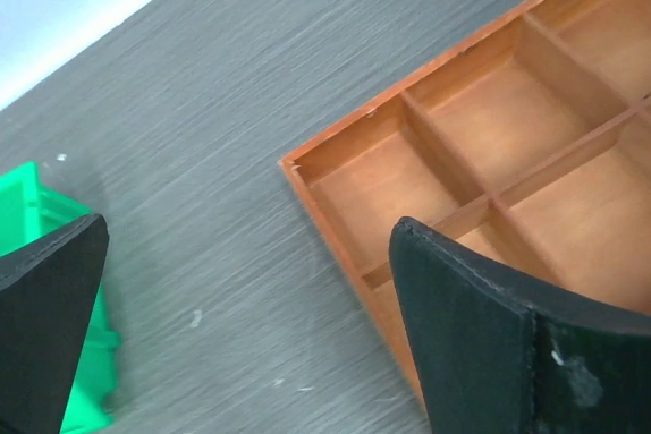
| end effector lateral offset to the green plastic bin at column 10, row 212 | Left 18.4 cm. |
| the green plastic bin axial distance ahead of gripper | 13.5 cm. |
